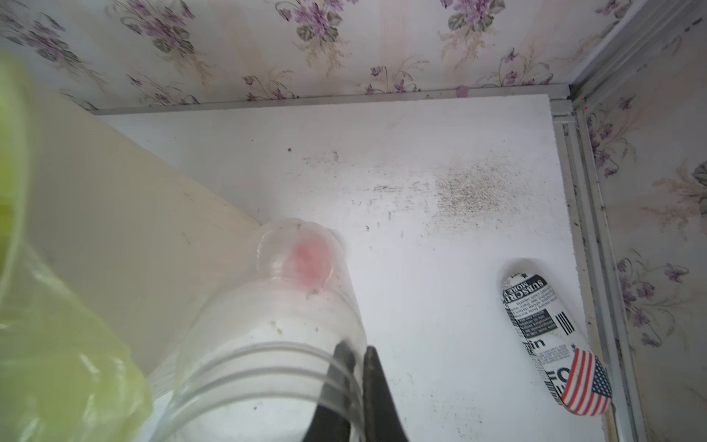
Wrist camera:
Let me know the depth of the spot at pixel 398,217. approx. 390 millimeters
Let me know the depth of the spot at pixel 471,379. approx. 330 millimeters
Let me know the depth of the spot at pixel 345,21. approx. 361 millimeters
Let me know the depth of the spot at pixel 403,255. approx. 376 millimeters
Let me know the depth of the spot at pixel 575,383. approx. 290 millimeters
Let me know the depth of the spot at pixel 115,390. approx. 121 millimeters
